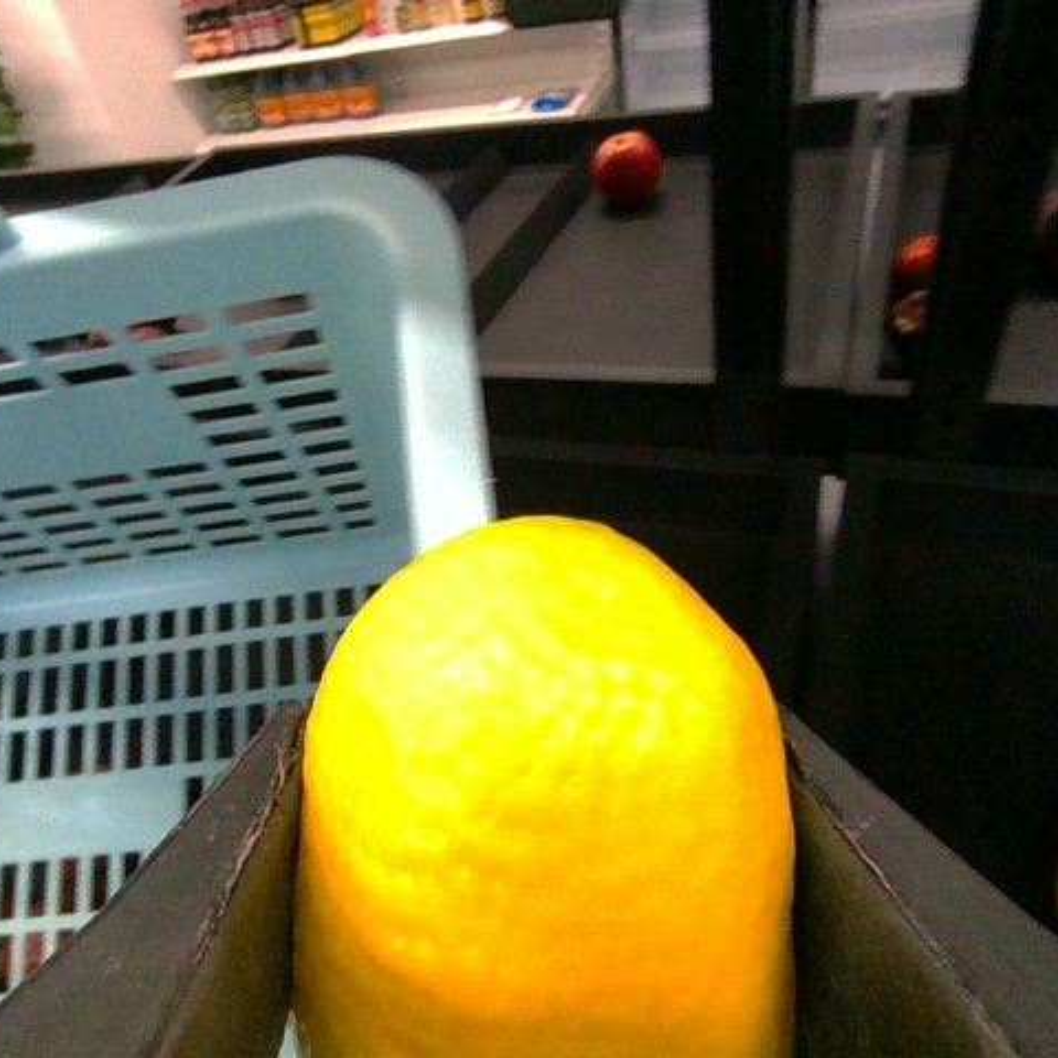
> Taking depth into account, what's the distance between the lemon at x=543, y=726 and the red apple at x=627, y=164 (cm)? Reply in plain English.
As the crow flies, the lemon at x=543, y=726 to the red apple at x=627, y=164 is 132.5 cm.
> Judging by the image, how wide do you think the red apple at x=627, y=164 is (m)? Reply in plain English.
The span of the red apple at x=627, y=164 from edge to edge is 0.104 m.
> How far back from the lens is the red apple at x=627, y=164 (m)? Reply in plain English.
The red apple at x=627, y=164 lies at roughly 1.253 m from the camera.
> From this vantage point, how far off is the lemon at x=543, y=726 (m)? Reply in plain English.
The range from the camera to the lemon at x=543, y=726 is 0.072 m.
